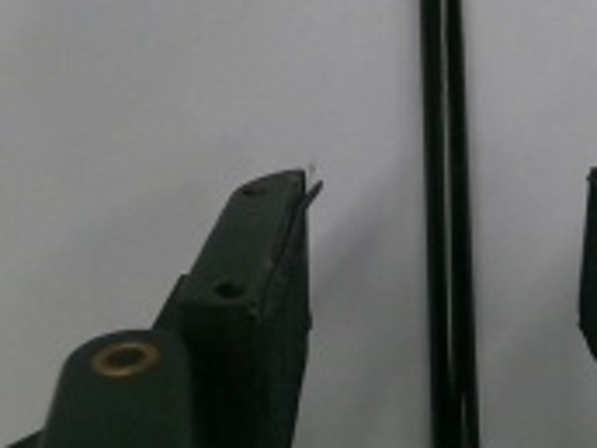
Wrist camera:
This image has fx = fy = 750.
Input: Guess how far the black pen at x=449, y=158 is from the lens. Report lengths in meters.
Output: 0.125
Input: What depth would a depth sensor at the camera report for the spot at x=345, y=74? Report lengths in meters.
Output: 0.131
Input: Along the viewing direction, how far away is the spot at x=213, y=314? Report lengths in meters.
Output: 0.072
Input: What depth does the camera see the spot at x=328, y=39 at? Report lengths in meters.
Output: 0.132
Input: Give the depth of the spot at x=95, y=303 relative to the camera. Report lengths in meters.
Output: 0.131
